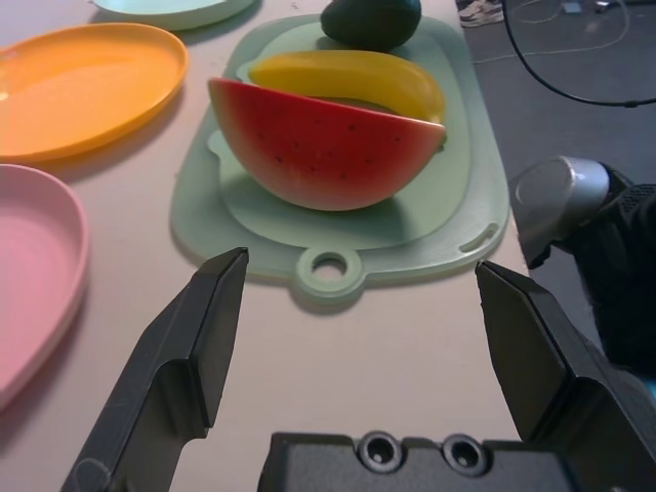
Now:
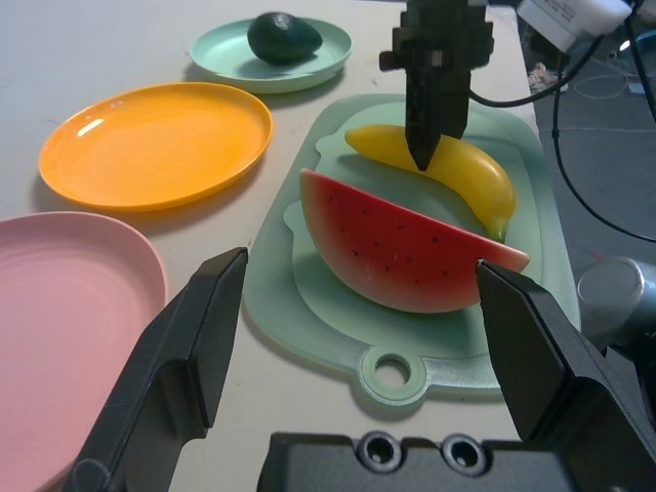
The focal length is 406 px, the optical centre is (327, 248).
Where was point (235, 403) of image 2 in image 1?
hidden
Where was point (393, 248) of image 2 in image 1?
[313, 146]
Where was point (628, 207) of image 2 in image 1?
[569, 127]
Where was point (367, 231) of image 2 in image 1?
[285, 132]
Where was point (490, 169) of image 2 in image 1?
[413, 70]
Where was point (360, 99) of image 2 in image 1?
[280, 23]
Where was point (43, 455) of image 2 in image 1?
out of view
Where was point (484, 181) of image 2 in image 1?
[408, 83]
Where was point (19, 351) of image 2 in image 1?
out of view
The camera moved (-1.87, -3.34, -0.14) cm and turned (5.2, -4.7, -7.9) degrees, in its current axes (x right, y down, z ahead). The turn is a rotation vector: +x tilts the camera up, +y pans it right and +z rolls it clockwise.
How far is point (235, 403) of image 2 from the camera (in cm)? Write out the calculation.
Same point in image 1: hidden, so can't triangulate
Depth by eye: about 20.9 cm
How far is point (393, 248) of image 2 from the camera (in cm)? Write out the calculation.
Same point in image 1: (313, 146)
Lens distortion: small
Corrected for the turn = (313, 146) rotated by (-5.2, 4.7, 7.9) degrees = (358, 185)
Disparity in y = 185 - 248 = -63 px
Pixels from centre = 185 - 248 = -63 px
Depth = (focal length * move down - pixels from centre * move ahead) / disparity = (406 * (-3.34) - (-63) * (-0.14)) / (-63) = (-1356.04 - 8.82) / (-63) = -1364.86 / (-63) = 21.7 cm
